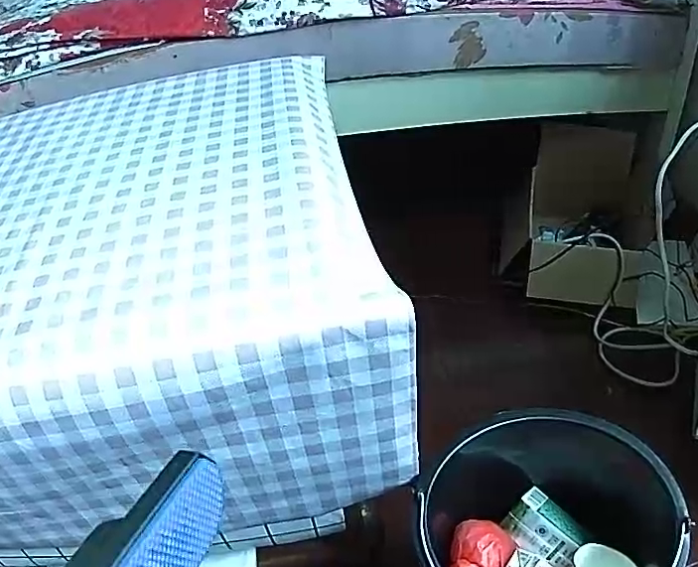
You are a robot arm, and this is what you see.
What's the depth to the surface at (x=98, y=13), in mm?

Around 843 mm

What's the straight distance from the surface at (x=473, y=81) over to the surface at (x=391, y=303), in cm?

Around 66.8 cm

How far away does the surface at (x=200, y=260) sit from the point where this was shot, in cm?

Around 45.3 cm

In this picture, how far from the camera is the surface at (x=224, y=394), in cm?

Around 41.3 cm

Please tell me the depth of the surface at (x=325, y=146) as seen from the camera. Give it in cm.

Around 61.0 cm

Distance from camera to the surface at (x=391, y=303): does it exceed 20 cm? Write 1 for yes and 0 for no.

1

